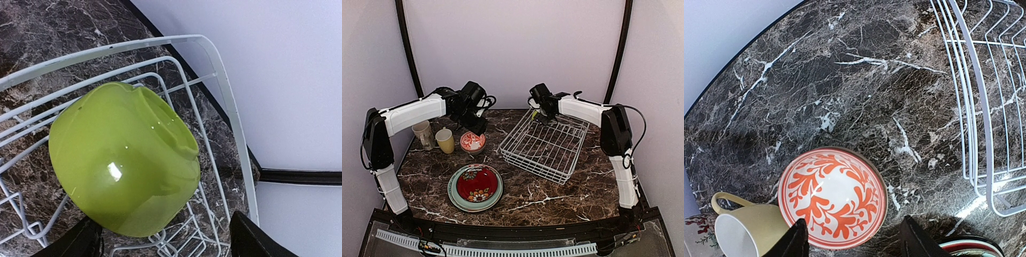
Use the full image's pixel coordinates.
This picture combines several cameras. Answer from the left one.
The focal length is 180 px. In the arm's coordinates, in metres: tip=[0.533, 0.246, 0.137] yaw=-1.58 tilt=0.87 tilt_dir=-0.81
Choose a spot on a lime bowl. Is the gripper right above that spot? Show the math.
Lime bowl: at (123, 160)
Spot straight below the gripper: (158, 218)
Gap right in the image ≈ -0.024 m
Gap up in the image ≈ 0.036 m
Image right, in the arm's axes = (cos(yaw), sin(yaw)) = (cos(-1.58), sin(-1.58)) = (-0.009, -1.000)
Image up, in the arm's axes = (-sin(yaw), cos(yaw)) = (1.000, -0.009)
Move = gap right × image right + gap up × image up = -0.024 × (-0.009, -1.000) + 0.036 × (1.000, -0.009) = (0.036, 0.024) m
Target = tip + move = (0.533, 0.246) + (0.036, 0.024) = (0.569, 0.270) m
Length of the move = √(0.036² + 0.024²) = 0.043 m
Lined up (within 0.02 m)? 0.043 ≥ 0.02, so no
